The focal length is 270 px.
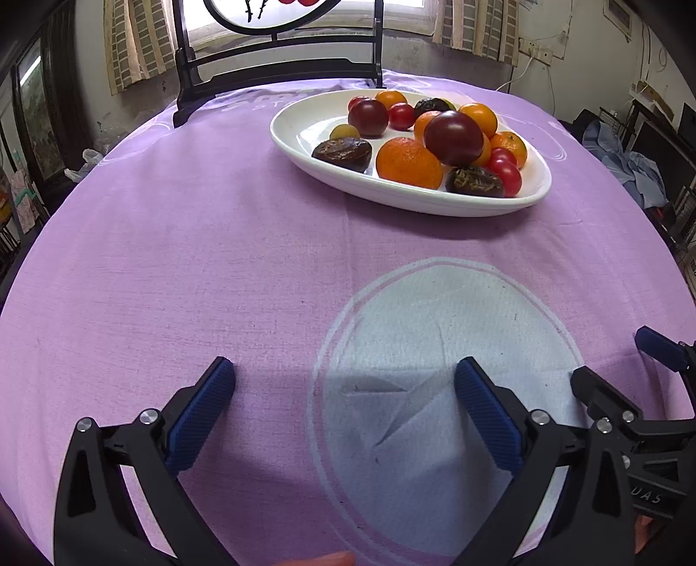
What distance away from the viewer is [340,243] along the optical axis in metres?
0.153

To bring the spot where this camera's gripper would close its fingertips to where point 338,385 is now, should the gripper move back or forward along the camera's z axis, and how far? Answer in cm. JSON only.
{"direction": "back", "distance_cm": 2.3}

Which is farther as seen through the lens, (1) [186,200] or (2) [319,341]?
(1) [186,200]

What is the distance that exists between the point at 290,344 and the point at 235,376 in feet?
0.097

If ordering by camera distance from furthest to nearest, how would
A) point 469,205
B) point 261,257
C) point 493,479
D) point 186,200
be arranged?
point 186,200
point 261,257
point 469,205
point 493,479

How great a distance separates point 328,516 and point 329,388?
0.055 m

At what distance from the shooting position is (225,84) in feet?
1.123

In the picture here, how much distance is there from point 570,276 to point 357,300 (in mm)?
158

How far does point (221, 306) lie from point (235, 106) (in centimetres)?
37.0

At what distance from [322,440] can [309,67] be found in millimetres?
497

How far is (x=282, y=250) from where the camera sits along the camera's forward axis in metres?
0.150

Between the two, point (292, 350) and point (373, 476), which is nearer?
point (373, 476)

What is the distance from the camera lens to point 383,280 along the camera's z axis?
5.46 inches

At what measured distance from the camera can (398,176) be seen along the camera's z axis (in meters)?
0.145

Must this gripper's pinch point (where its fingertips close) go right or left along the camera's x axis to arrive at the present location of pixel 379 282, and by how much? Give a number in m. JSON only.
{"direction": "right", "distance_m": 0.018}

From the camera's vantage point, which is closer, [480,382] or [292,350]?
[480,382]

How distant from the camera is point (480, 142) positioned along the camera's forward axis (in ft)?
0.467

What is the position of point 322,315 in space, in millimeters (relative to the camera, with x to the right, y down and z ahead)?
(-11, 13, 127)

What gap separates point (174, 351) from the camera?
11.3 centimetres

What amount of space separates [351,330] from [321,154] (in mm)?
116

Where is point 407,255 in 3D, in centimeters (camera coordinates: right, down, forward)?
(3.6, -1.8, 14.8)

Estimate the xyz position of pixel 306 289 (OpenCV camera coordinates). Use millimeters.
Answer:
(-20, 1, 136)

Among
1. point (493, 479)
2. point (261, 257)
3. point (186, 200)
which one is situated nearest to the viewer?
point (493, 479)

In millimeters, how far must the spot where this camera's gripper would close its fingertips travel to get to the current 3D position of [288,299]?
40

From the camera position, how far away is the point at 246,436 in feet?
0.305

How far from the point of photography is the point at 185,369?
108 mm

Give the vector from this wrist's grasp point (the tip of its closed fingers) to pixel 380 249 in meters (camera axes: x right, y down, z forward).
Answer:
(0.021, -0.056, 0.020)
